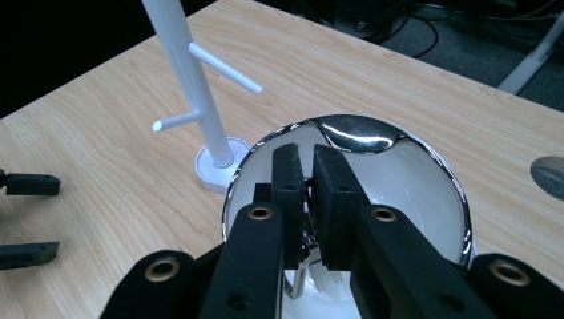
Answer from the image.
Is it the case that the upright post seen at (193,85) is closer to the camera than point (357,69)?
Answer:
yes
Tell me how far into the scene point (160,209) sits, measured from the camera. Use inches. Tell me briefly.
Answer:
The z-distance from the camera to point (160,209) is 10.9 in.
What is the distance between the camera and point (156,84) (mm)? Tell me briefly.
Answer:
The depth of point (156,84) is 397 mm.
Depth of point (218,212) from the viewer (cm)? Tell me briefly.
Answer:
From where the picture was taken, point (218,212) is about 26.7 cm away.
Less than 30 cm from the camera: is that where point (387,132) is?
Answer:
yes
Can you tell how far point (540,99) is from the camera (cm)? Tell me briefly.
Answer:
Point (540,99) sits 114.4 cm from the camera.
